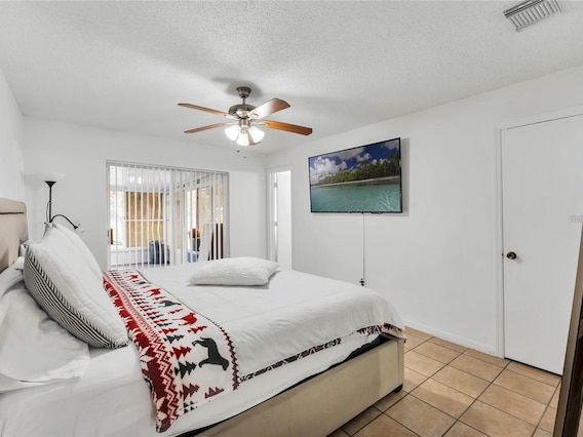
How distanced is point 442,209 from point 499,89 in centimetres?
115

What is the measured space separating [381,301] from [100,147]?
3.61 meters

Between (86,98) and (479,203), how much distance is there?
3769mm

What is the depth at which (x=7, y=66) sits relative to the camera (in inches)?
79.6

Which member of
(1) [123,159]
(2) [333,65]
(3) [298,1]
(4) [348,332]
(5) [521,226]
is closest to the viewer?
(3) [298,1]

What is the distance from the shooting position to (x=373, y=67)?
2.21 m

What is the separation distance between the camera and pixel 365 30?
177 cm

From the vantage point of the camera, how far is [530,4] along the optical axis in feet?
5.22

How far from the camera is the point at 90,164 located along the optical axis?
3442mm

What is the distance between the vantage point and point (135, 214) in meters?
4.22

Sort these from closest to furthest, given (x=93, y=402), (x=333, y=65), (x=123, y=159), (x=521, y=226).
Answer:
(x=93, y=402) < (x=333, y=65) < (x=521, y=226) < (x=123, y=159)

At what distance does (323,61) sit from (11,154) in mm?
2712

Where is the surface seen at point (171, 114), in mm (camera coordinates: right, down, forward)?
(-1280, -1111, 3076)

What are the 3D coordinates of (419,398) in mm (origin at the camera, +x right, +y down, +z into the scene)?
(883, 1252, 2080)

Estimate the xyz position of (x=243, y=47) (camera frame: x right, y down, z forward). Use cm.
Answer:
(-31, -110, 189)

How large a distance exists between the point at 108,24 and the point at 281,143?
116 inches

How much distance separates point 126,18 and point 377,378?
2.63 m

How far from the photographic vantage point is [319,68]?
219 cm

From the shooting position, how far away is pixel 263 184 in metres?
5.12

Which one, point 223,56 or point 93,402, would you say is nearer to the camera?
point 93,402

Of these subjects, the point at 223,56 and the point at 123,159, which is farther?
the point at 123,159

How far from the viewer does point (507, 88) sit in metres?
2.62

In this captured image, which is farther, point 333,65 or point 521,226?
point 521,226
